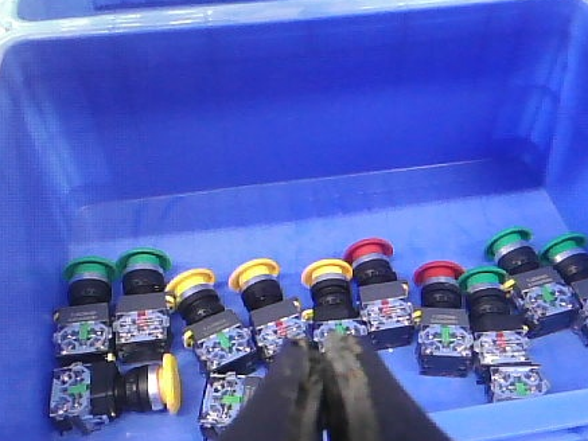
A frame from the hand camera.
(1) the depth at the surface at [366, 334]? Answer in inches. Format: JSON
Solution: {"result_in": 17.5}
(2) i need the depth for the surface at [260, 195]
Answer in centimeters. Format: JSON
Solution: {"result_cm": 56.2}
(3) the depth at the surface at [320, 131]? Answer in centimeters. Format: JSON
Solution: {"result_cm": 53.4}
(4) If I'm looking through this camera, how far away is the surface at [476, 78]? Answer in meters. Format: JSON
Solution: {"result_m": 0.520}
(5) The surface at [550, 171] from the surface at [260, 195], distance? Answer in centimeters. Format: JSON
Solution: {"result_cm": 24.6}
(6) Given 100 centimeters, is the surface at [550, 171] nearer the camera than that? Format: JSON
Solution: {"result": true}
